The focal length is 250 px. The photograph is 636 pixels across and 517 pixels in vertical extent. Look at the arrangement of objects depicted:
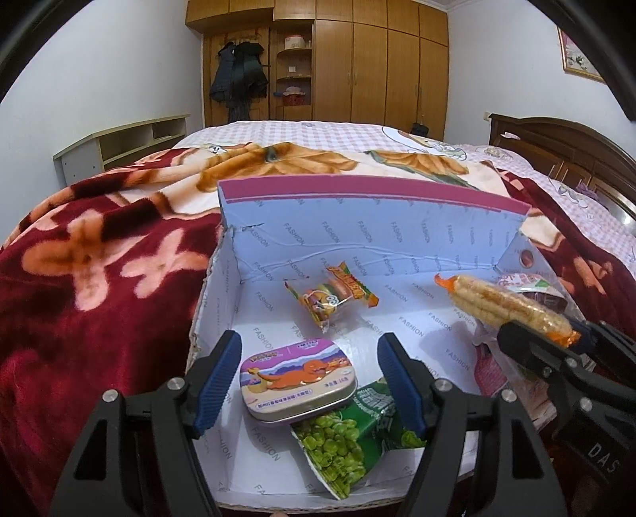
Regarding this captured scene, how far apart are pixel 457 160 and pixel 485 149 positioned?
34.50 inches

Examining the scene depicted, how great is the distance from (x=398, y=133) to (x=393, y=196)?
753 mm

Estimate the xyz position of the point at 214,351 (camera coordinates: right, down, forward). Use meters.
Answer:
(-0.039, 0.033, 0.093)

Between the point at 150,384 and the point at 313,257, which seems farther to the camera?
the point at 313,257

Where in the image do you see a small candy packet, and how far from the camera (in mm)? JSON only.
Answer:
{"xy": [330, 296], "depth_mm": 160}

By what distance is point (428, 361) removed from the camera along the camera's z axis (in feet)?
0.467

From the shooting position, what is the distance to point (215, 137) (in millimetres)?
716

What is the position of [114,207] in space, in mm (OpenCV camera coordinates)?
(-248, -83, 232)

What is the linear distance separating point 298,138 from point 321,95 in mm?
2040

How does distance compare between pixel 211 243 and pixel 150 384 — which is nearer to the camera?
pixel 150 384

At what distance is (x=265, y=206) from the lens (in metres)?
0.156

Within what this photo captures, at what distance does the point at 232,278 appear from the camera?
173 mm

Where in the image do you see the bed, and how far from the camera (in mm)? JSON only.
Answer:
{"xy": [99, 286], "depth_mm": 175}

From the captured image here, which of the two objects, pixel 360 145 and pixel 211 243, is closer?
pixel 211 243

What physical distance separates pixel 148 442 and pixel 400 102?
304.1 centimetres

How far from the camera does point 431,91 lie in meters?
1.960

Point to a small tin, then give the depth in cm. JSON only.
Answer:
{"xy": [299, 376], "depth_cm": 11.3}

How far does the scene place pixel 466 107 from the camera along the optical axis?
67.46 inches

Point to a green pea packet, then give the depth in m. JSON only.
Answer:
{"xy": [346, 446], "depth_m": 0.085}

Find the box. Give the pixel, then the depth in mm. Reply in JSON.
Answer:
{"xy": [254, 449], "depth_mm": 103}

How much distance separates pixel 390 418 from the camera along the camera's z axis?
93 millimetres

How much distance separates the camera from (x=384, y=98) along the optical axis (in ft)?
6.843
